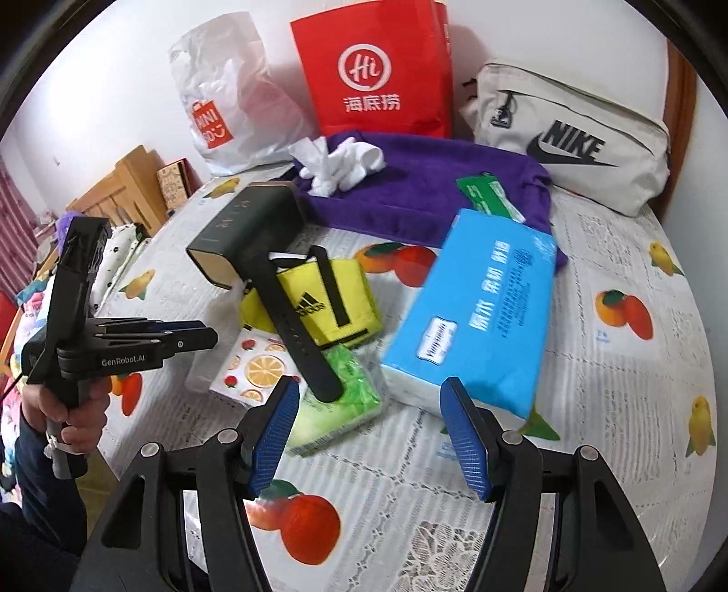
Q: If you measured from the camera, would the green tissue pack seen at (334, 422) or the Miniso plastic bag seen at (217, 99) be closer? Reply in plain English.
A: The green tissue pack is in front.
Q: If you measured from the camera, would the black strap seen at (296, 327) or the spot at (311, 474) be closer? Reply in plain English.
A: The spot at (311, 474) is in front.
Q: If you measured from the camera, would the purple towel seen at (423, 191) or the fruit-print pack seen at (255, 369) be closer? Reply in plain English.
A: The fruit-print pack is in front.
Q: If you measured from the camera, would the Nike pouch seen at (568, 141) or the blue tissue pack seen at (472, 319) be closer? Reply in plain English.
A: The blue tissue pack is in front.
